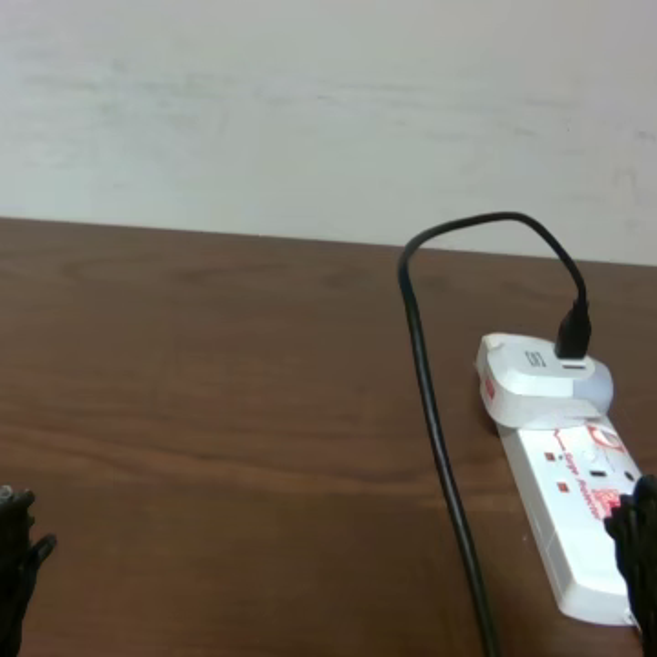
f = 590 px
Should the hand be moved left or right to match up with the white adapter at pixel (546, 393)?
Right

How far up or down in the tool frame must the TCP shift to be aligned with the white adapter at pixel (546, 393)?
Down 10.0 cm

